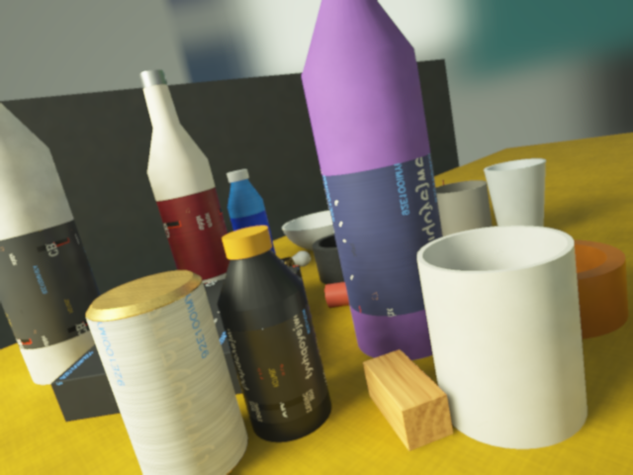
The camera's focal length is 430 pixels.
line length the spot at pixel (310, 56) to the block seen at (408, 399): 243 millimetres
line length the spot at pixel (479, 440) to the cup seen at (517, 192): 364 millimetres
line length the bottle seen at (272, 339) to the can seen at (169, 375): 62 millimetres
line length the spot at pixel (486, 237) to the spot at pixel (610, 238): 312 millimetres
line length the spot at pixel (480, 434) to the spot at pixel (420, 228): 143 millimetres
